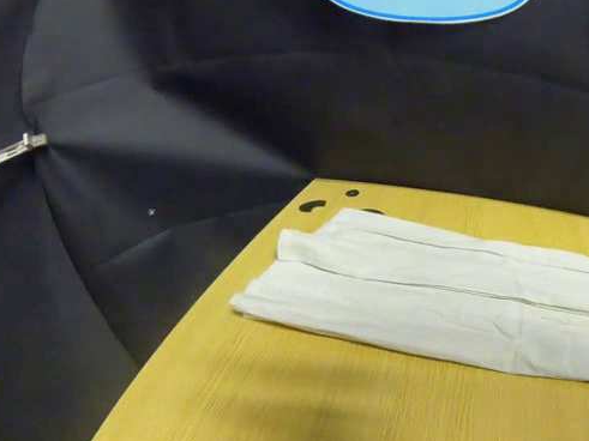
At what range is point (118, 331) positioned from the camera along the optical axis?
68.8 cm

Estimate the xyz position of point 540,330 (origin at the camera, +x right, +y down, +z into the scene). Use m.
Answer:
(0.253, 0.123, 0.323)

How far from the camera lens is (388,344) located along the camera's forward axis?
342 mm

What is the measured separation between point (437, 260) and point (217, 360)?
29.7 cm

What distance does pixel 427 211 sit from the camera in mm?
598

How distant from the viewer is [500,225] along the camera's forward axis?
1.748 feet

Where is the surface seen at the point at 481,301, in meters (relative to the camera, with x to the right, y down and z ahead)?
(0.206, 0.098, 0.378)

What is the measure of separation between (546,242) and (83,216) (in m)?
0.770

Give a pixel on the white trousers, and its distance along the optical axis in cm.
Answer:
(503,312), 35.8 cm

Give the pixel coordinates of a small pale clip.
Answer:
(19, 147)

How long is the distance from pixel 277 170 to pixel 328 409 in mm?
519

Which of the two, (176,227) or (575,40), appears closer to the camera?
(575,40)

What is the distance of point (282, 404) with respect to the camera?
300 millimetres

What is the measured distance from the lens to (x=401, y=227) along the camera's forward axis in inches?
21.22

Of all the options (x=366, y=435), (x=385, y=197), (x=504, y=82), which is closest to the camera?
(x=366, y=435)

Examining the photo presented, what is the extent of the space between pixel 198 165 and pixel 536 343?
2.047ft

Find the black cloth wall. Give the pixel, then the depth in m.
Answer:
(179, 102), 0.641 m

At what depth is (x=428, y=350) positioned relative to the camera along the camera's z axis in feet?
1.068

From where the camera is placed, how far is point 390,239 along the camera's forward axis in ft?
1.685

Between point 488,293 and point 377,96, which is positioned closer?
point 488,293
